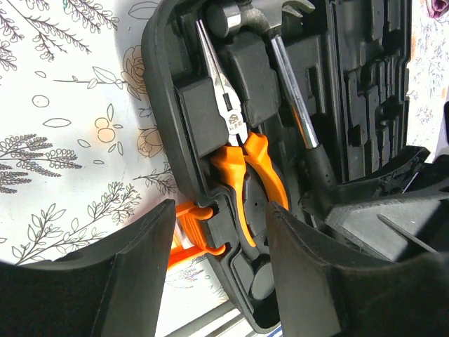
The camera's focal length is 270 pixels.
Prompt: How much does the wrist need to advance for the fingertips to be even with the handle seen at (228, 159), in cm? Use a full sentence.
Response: Ignoring sideways offset, the handle seen at (228, 159) is ahead of the fingertips along the tool axis by 3.2 centimetres.

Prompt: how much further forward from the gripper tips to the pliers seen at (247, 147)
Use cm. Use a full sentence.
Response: Along the gripper's pointing direction, the pliers seen at (247, 147) lies ahead of the fingertips by 4.5 centimetres.

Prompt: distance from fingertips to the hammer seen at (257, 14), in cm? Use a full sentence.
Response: The straight-line distance between the gripper tips and the hammer seen at (257, 14) is 11.3 centimetres.

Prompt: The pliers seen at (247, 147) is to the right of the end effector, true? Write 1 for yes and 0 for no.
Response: 1

